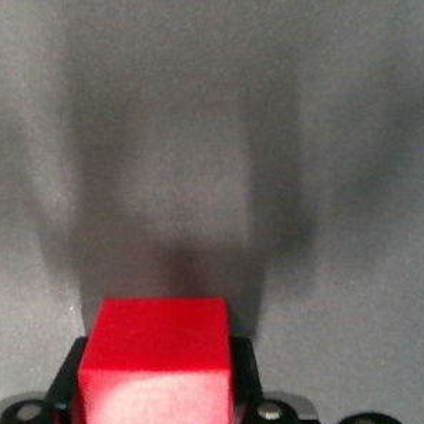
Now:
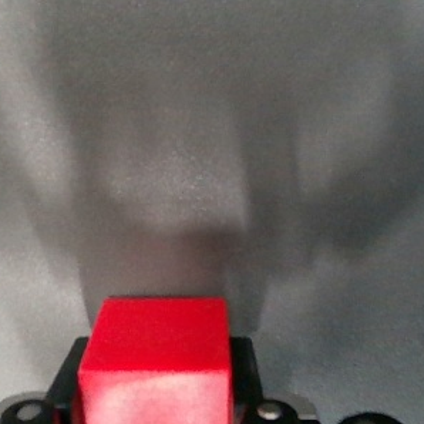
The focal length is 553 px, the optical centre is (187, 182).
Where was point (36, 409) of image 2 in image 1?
on the gripper
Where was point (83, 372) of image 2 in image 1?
on the gripper
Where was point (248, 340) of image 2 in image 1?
on the gripper
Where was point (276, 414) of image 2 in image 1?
on the gripper
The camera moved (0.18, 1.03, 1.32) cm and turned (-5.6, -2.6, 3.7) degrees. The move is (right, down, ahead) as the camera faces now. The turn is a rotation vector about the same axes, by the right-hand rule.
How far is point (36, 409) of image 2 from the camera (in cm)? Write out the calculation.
In image 1: it moves with the camera, so can't triangulate
Depth ≈ 11.9 cm
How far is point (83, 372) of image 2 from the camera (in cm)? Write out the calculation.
In image 1: it moves with the camera, so can't triangulate
Depth ≈ 12.1 cm
